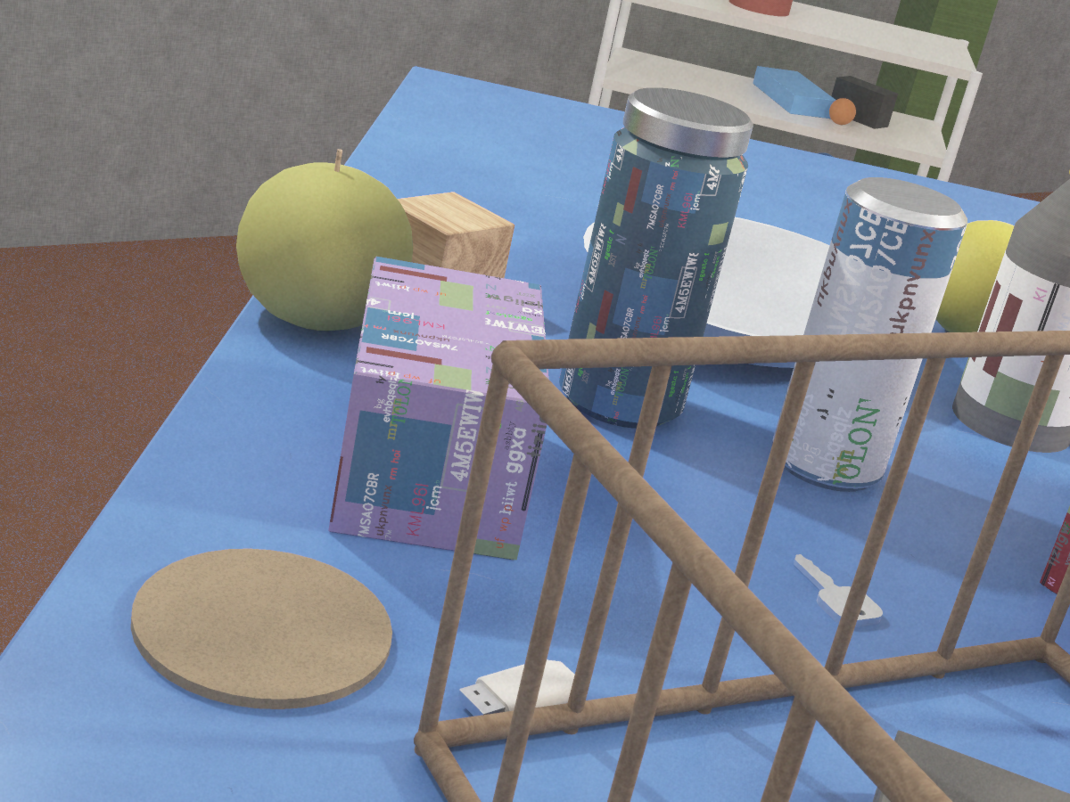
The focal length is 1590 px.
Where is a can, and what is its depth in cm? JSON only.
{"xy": [872, 294], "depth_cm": 67.3}
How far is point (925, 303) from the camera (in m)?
0.677
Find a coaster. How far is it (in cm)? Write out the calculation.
Pixel: (260, 628)
Edges: (131, 618), (390, 639)
Apparent size = √((390 − 131)² + (639 − 618)²) = 260 px
True size ≈ 8.6 cm
Depth = focal length × true size ÷ apparent size = 1590 × 8.6 ÷ 260 = 52.6 cm
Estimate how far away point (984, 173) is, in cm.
461.2
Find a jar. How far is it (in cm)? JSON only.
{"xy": [657, 242], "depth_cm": 68.8}
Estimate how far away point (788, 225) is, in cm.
106.0
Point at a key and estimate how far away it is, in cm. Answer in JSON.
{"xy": [836, 595], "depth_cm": 62.6}
